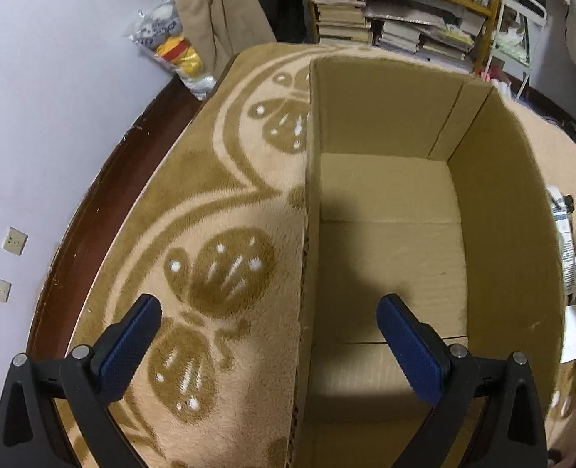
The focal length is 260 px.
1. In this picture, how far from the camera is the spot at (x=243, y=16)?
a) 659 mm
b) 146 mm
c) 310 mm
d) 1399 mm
a) 659 mm
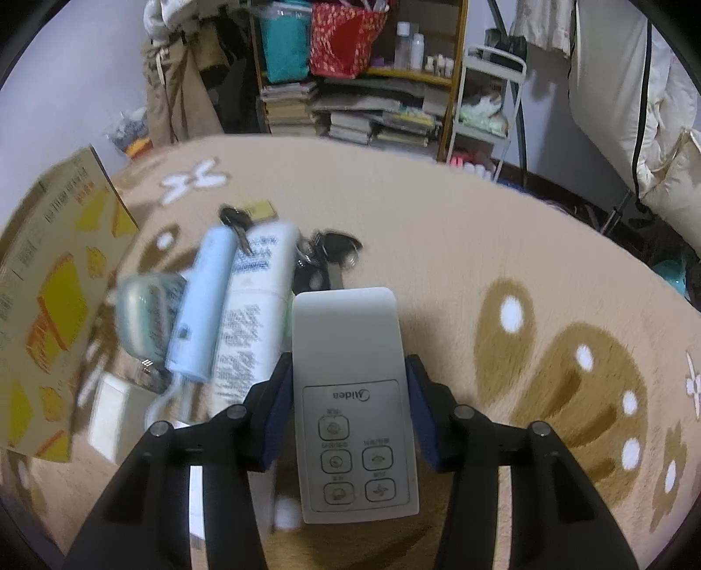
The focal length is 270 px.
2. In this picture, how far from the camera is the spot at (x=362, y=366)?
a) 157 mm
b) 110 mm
b) 110 mm
